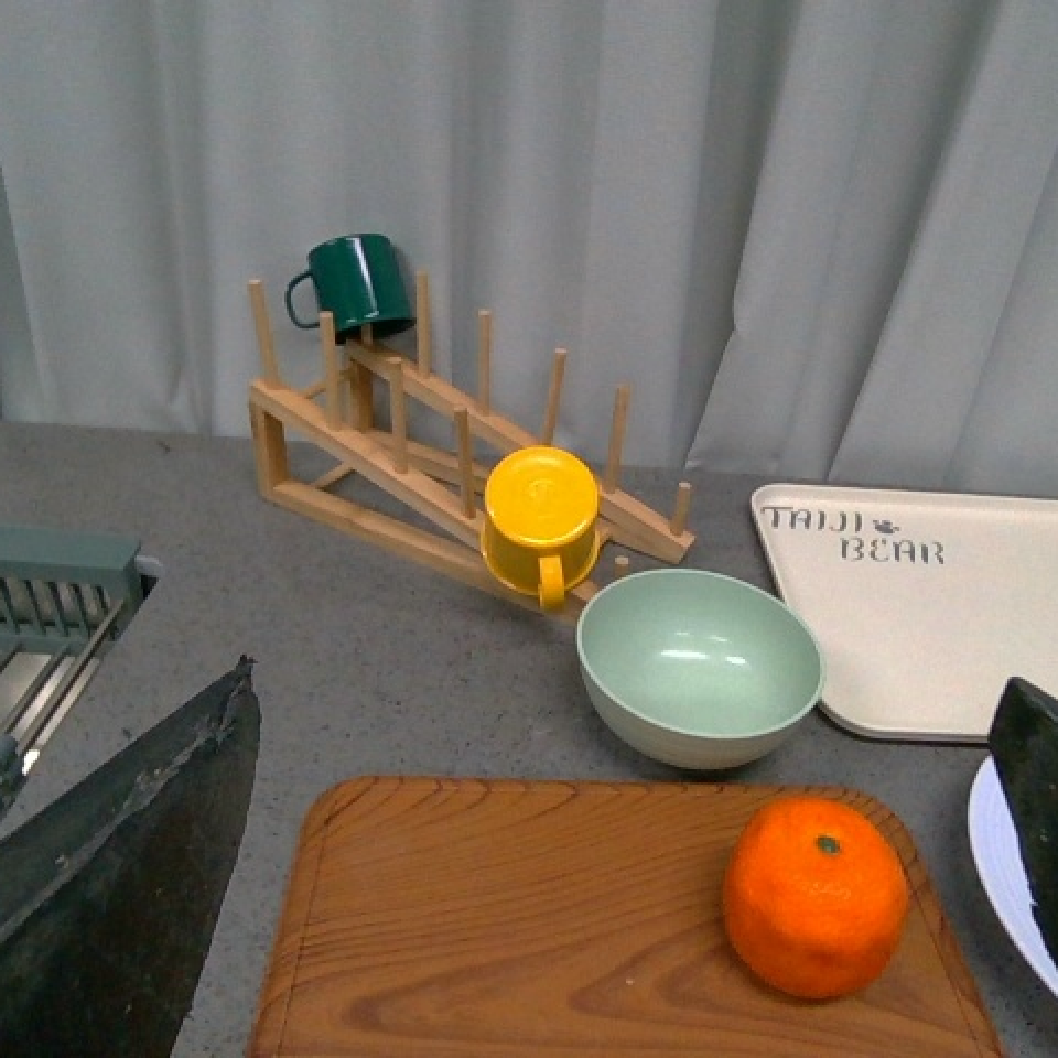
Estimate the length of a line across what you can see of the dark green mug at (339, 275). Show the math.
Physical span ≈ 7.0 cm
Edges: (329, 240), (355, 329)
Span in pixels = √((355 − 329)² + (329 − 240)²) = 93 px
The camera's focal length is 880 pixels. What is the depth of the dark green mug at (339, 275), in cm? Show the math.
Depth = focal length × physical span ÷ span in pixels = 880 × 7.0 ÷ 93 = 66.2 cm
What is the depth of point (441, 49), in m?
0.611
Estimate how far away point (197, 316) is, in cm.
73.7
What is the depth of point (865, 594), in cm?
63.8
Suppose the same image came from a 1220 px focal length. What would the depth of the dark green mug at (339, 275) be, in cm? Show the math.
Depth = focal length × physical span ÷ span in pixels = 1220 × 7.0 ÷ 93 = 91.8 cm
